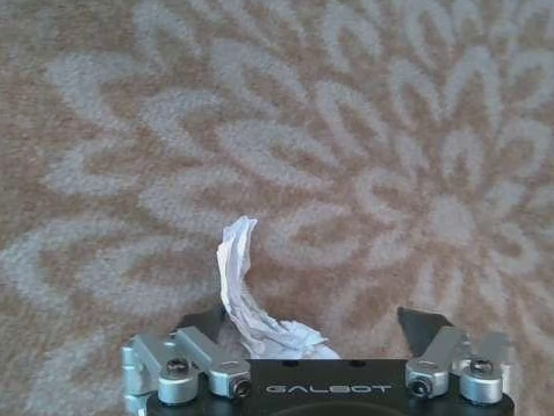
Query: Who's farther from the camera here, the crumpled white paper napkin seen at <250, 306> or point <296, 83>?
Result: As for the crumpled white paper napkin seen at <250, 306> and point <296, 83>, the farther away is point <296, 83>.
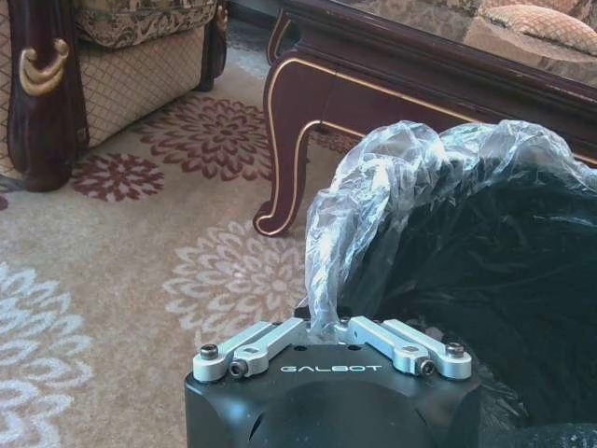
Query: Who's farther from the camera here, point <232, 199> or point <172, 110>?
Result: As for point <232, 199> and point <172, 110>, the farther away is point <172, 110>.
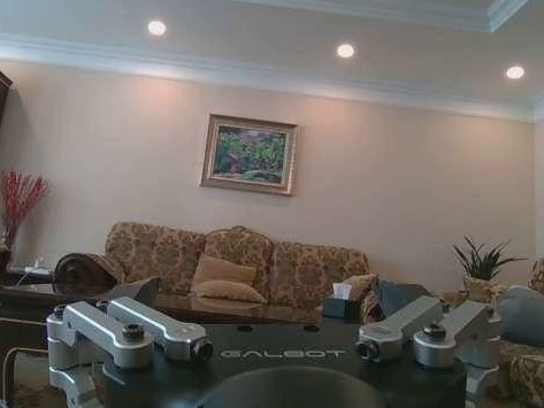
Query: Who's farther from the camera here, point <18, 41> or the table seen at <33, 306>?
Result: As for point <18, 41> and the table seen at <33, 306>, the farther away is point <18, 41>.
